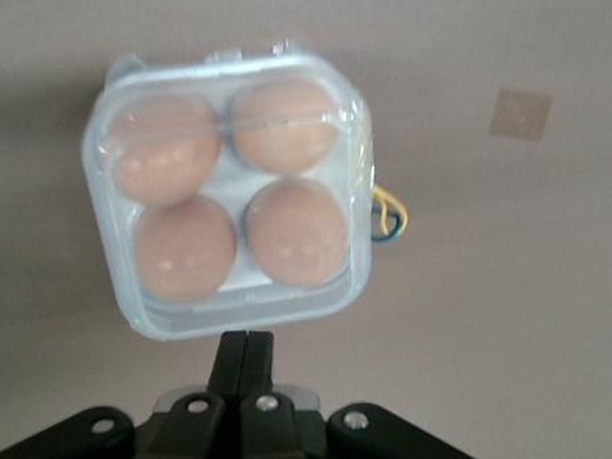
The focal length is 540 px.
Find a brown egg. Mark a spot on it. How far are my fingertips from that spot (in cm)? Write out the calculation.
Where the fingertips would meet: pixel (247, 362), depth ≈ 16.4 cm
Brown egg: pixel (296, 230), depth ≈ 21.2 cm
Ahead = object depth − fingertip depth = 21.2 − 16.4 = 4.8 cm
Right of the fingertips ≈ 1.7 cm
Down from the fingertips ≈ -3.4 cm
Total distance = √(ahead² + right² + down²) = √(4.8² + 1.7² + (-3.4)²) = 6.1 cm
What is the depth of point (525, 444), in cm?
33.3
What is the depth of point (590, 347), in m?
0.32
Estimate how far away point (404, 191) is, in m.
0.27
